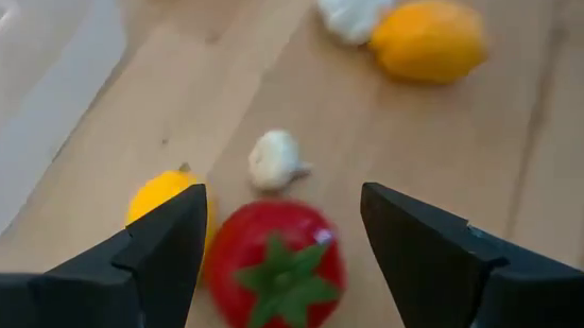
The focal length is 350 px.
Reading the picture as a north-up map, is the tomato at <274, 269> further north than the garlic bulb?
no

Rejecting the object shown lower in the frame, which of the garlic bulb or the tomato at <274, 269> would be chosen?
the garlic bulb

